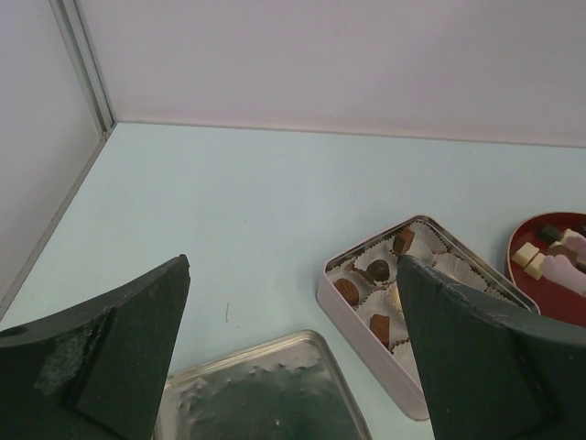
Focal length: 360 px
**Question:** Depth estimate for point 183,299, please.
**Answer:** I'd say 0.144 metres.

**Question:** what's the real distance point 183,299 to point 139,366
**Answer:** It comes to 0.041 metres.

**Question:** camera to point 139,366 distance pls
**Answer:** Close to 0.104 metres.

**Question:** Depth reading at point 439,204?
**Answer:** It's about 0.575 metres away.

